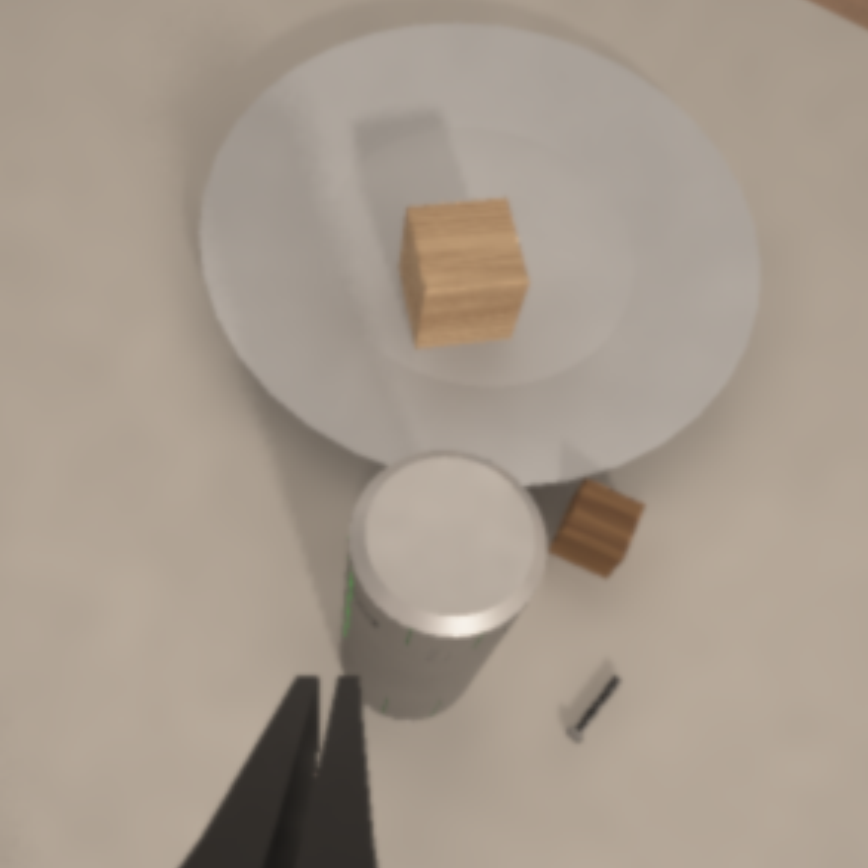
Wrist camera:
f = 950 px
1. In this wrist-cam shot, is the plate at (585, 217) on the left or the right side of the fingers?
right
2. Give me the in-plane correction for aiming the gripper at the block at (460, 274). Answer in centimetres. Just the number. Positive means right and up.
+3.6, +7.5
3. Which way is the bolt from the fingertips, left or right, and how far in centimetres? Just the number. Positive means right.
+8.6
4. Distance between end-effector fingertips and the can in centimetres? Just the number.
10.2
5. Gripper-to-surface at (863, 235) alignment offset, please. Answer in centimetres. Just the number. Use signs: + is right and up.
+23.9, +9.7
